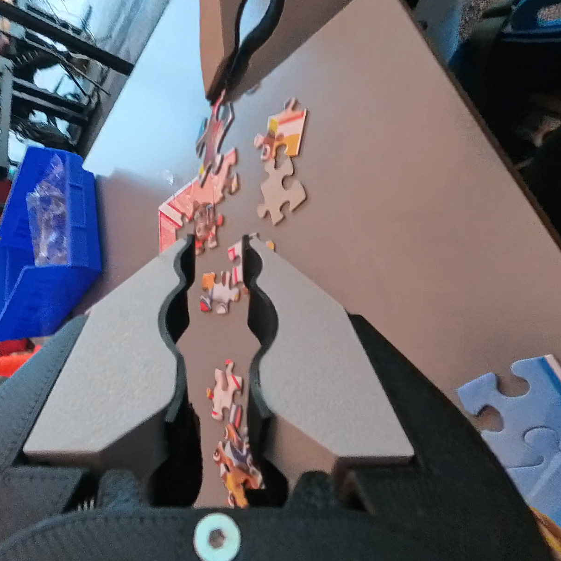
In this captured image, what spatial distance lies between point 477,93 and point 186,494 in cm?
73.6

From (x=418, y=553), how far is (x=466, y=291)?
155 millimetres

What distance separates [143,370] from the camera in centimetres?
7.5

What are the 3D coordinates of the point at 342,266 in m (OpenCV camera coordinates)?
(0.033, -0.008, 0.235)

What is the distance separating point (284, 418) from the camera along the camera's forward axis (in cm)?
7.0

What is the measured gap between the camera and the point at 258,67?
0.146 m

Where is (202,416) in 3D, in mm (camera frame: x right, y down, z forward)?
(-70, 115, 309)

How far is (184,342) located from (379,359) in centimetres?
28.0

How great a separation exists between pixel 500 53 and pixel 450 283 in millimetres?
622

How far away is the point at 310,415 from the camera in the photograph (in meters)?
0.071

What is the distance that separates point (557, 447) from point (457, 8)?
2.488 feet

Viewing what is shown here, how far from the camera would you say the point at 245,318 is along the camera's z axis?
287 mm

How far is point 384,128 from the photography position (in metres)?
0.227

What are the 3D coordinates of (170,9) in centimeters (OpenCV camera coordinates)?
(-13.9, -33.0, 43.8)

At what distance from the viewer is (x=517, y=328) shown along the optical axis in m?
0.175

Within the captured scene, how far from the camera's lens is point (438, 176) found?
0.204 meters

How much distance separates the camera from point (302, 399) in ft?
0.244
